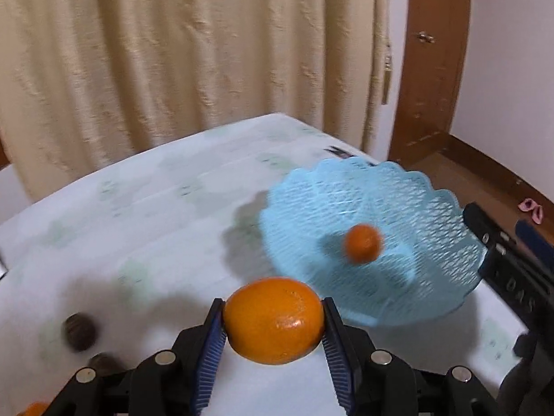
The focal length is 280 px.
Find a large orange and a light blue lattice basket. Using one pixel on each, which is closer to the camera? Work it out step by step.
Large orange: at (275, 320), depth ~ 9.6 cm
Light blue lattice basket: at (424, 208), depth ~ 28.5 cm
Compare the depths: 9.6 < 28.5
Closer: large orange
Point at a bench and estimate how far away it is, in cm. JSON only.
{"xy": [168, 226], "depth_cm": 32.1}
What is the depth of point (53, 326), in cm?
21.6
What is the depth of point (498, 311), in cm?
21.4
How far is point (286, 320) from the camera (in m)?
0.096
